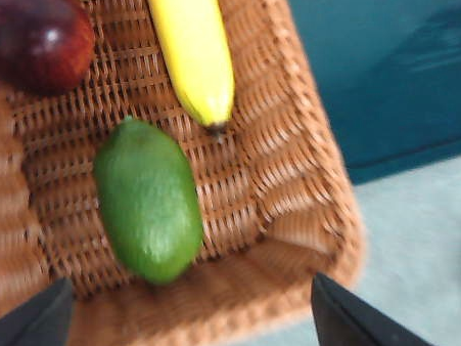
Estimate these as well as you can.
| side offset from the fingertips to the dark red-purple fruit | Left by 8.0 cm |
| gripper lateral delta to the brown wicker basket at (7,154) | Left by 10.6 cm |
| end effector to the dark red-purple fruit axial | 13.0 cm |
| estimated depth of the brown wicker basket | 26.2 cm |
